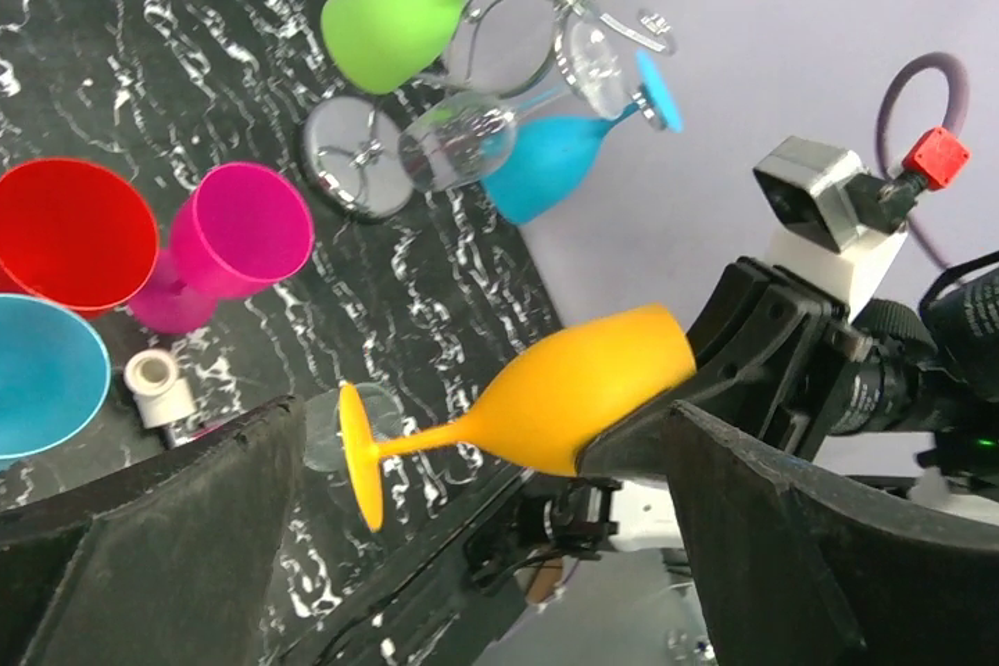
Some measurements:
Question: how far from the pink cup at (242, 232) are the gripper tips right now
Answer: From the end effector fingertips to the pink cup at (242, 232) it is 364 mm.

Question: Right or left: which way to slide the gripper toward the blue cup at (13, 371)?
Answer: To center on the blue cup at (13, 371), the arm must translate left.

Question: Advance the TCP 400 mm along its approach direction: would it remain short of the red cup at (70, 228)? Answer yes or no.
Answer: no

Question: The red cup at (70, 228) right of the gripper? Answer yes or no.
Answer: no

